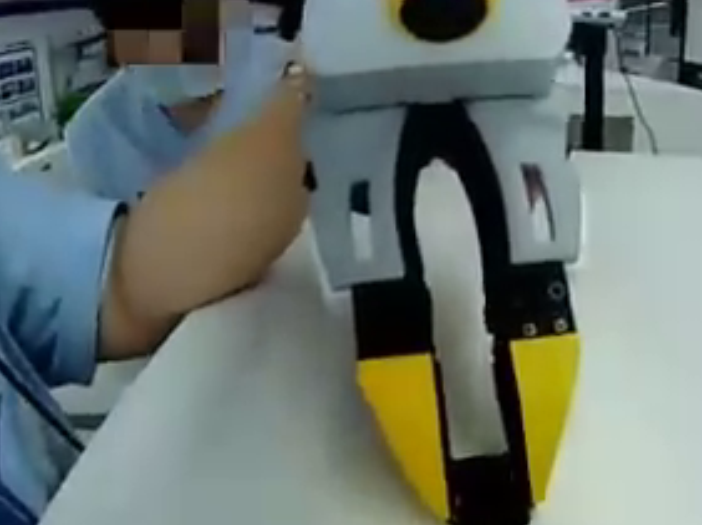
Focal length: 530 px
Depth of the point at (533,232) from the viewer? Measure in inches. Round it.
5 inches
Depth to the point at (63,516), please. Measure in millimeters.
158 millimeters
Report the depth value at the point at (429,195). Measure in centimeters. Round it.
44 centimeters
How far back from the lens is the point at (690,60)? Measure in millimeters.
3751 millimeters
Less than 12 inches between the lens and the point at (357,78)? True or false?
true
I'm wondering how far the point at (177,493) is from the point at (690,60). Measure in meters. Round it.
5.03 meters
